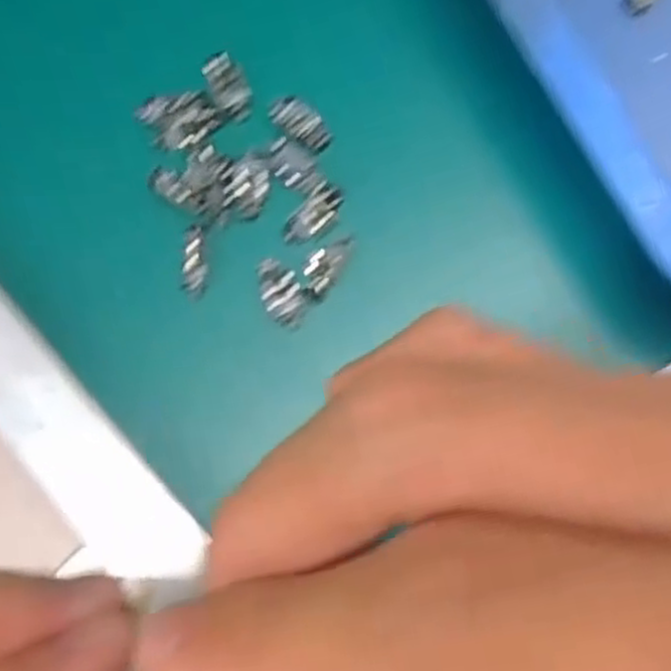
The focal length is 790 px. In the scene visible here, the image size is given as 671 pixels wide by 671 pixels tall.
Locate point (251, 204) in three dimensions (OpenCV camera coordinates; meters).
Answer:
(-0.031, -0.048, 0.293)

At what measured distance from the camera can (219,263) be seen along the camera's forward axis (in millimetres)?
289

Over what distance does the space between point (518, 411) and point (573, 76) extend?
205mm

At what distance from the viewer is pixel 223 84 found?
0.301m

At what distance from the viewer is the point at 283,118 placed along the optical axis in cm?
29.7

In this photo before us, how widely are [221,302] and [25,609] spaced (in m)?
0.183

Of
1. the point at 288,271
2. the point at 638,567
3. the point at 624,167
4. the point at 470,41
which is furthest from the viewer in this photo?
the point at 470,41

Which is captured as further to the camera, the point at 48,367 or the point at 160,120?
the point at 160,120

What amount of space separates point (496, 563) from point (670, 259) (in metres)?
0.200

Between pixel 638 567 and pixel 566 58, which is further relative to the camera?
pixel 566 58

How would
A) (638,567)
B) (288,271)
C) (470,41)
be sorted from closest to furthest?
(638,567) → (288,271) → (470,41)

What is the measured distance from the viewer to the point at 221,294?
0.289 meters

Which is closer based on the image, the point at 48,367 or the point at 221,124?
the point at 48,367

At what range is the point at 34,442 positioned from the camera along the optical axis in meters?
0.258

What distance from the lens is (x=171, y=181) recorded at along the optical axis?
0.965 ft

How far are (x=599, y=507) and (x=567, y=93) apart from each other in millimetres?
206

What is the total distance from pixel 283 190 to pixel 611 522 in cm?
22.6

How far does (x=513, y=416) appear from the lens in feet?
0.301

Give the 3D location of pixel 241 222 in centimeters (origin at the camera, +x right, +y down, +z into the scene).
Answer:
(-3.5, -4.2, 29.1)

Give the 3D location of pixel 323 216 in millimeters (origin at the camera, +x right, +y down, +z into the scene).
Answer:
(-4, -44, 293)

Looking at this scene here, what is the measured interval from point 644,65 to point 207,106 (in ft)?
0.543

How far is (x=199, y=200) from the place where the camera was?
291 millimetres

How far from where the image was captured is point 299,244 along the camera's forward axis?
292 millimetres
